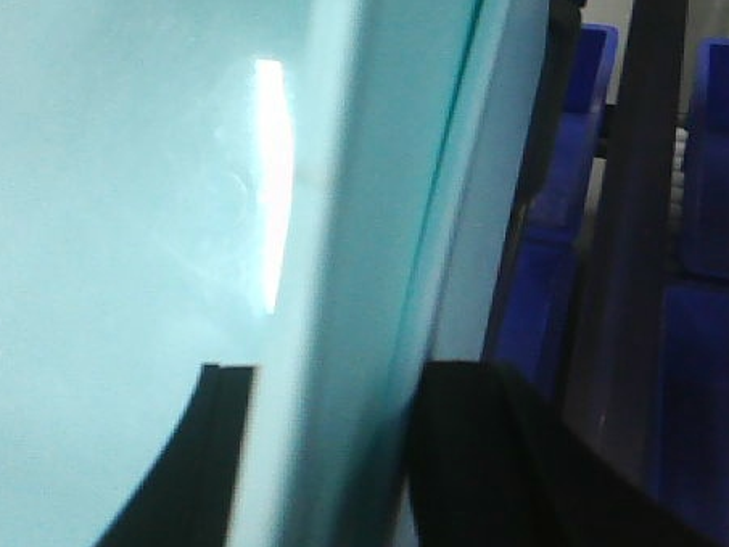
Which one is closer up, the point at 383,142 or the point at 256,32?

point at 383,142

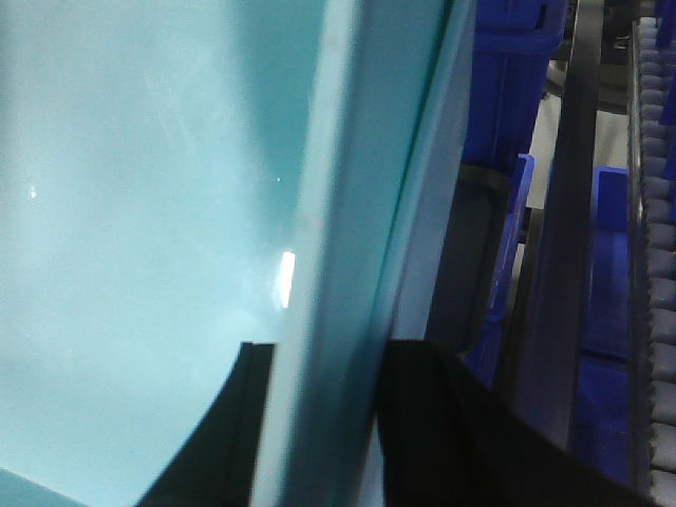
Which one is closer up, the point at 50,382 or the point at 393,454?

point at 393,454

